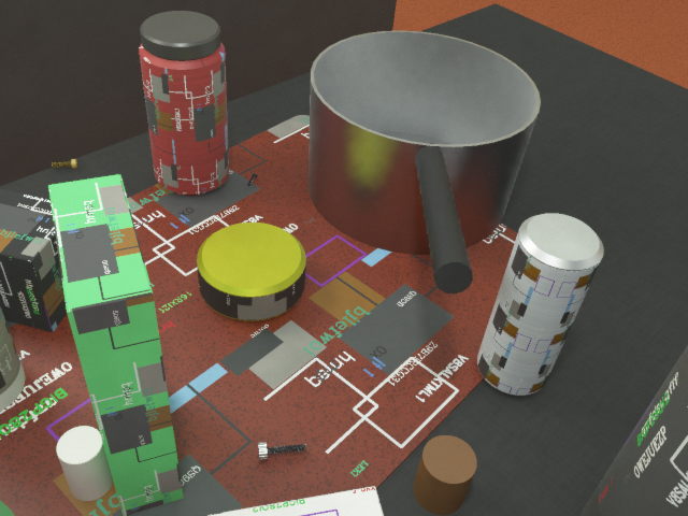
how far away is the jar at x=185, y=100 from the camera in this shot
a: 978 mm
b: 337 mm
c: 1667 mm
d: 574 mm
d
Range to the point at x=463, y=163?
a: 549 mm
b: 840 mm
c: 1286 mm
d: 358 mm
a
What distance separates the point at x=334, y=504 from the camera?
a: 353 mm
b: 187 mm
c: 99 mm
a
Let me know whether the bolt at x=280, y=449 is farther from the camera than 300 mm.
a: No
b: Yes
b
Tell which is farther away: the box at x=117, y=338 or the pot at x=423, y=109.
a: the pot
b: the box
a
